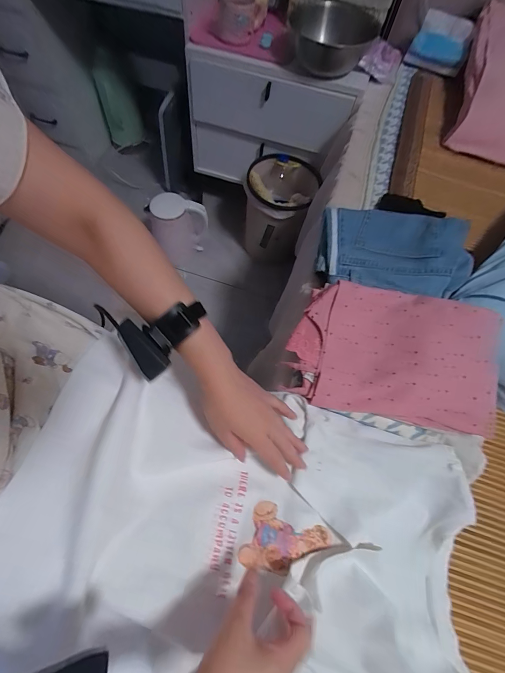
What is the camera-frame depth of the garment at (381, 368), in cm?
43.2
